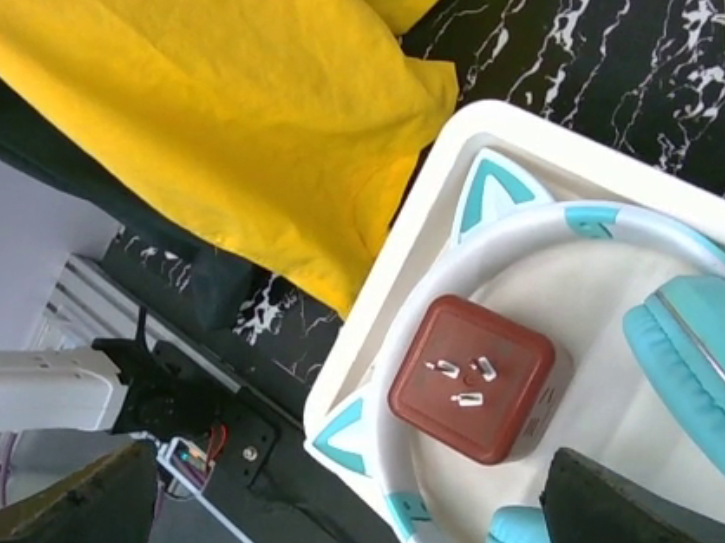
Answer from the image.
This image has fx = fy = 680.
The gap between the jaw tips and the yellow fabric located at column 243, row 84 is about 0.42 m.
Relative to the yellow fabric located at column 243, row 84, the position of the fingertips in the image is lower.
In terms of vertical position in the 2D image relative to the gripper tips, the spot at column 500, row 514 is further down.
